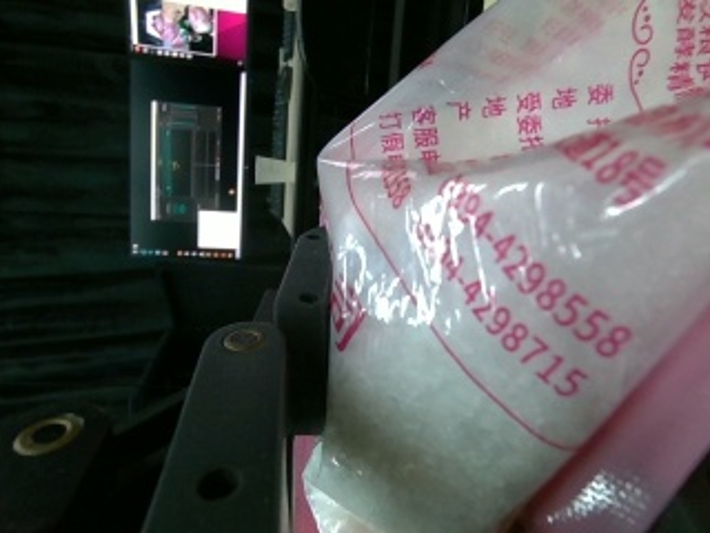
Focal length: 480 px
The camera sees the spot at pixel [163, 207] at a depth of 210 cm.
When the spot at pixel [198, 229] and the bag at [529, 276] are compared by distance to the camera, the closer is the bag at [529, 276].
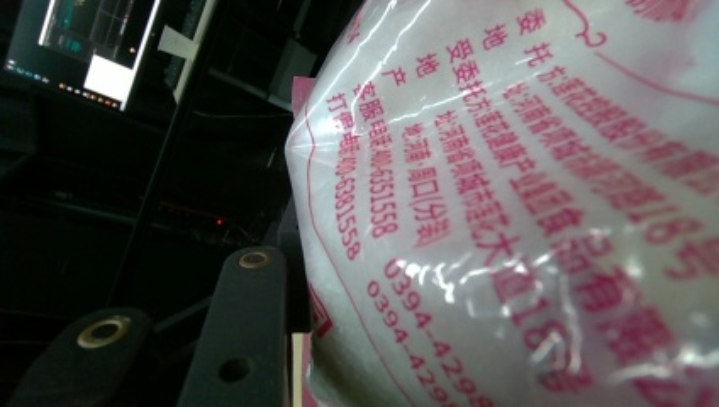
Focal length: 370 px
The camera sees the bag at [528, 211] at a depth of 6 cm.
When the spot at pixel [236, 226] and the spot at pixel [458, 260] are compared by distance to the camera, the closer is the spot at pixel [458, 260].
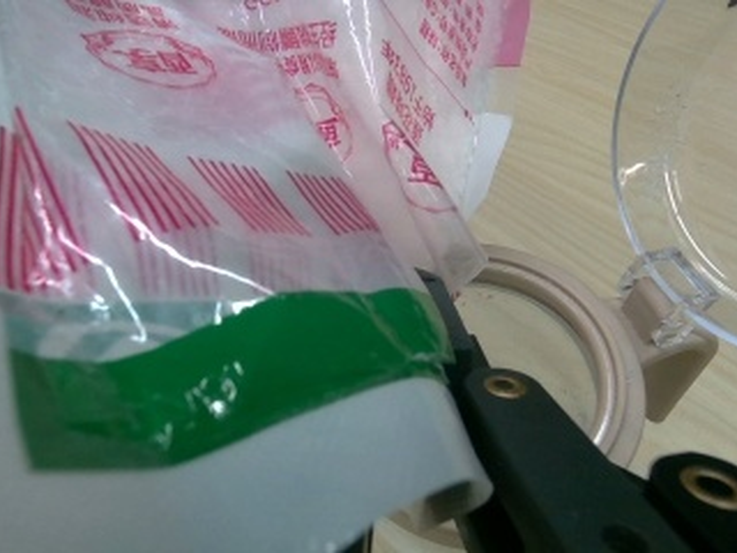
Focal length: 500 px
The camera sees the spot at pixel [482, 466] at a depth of 7 cm.
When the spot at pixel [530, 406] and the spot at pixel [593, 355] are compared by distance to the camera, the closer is the spot at pixel [530, 406].
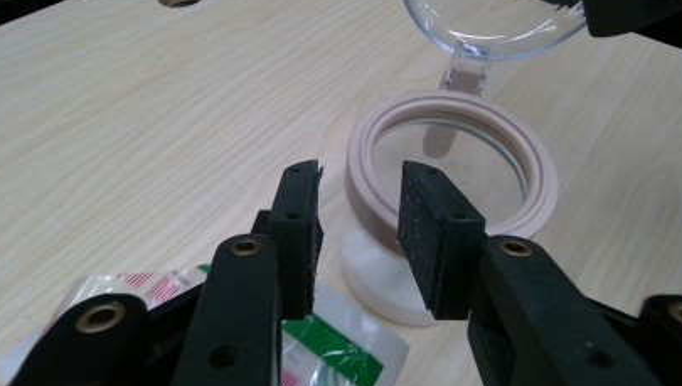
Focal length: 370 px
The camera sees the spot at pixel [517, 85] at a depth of 31 cm.
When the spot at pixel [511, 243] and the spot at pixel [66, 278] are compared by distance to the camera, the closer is the spot at pixel [511, 243].
